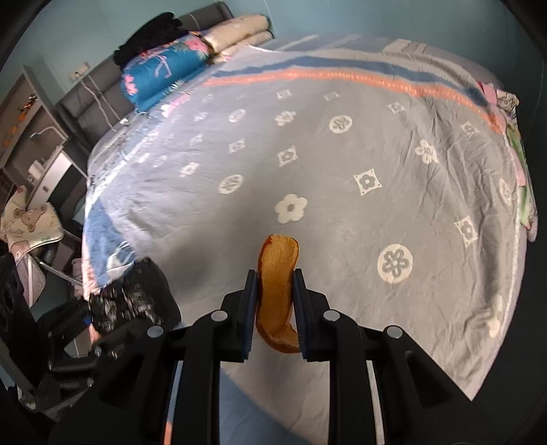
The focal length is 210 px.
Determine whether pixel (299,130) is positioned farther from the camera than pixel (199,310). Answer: Yes
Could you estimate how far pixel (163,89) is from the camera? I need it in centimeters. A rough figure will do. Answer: 105
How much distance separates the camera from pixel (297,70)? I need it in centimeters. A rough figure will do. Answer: 53
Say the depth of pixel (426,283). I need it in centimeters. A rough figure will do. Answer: 18
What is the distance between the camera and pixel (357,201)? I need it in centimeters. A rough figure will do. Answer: 27
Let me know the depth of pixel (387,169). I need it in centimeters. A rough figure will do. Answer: 27
